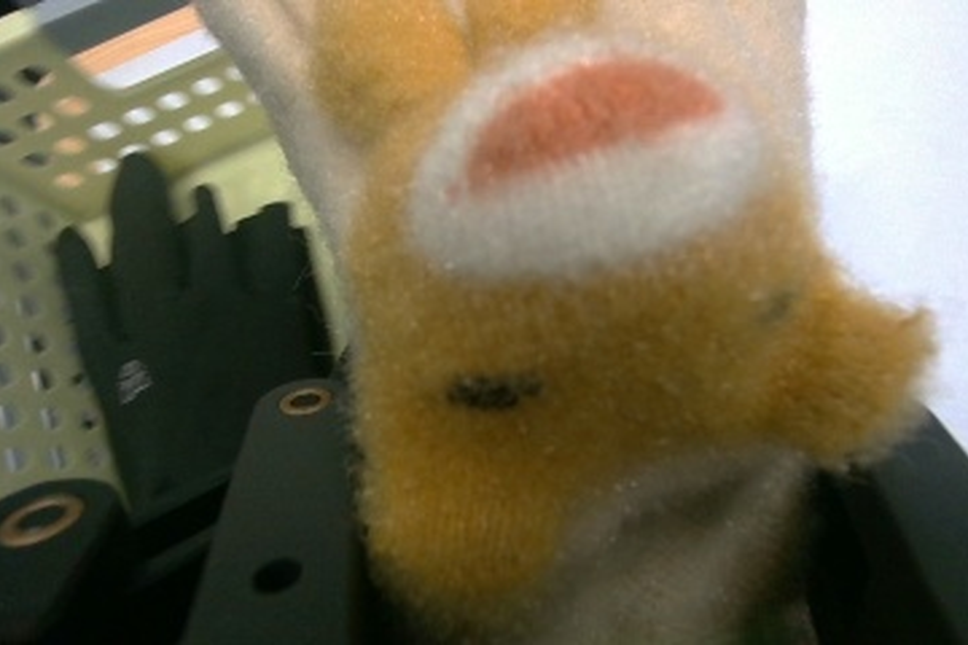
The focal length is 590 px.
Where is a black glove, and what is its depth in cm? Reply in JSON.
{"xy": [200, 315], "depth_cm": 21.3}
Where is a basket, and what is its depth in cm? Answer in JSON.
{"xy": [49, 127], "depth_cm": 21.9}
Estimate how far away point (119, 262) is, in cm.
22.7
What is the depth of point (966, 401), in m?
0.217
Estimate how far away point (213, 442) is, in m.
0.199
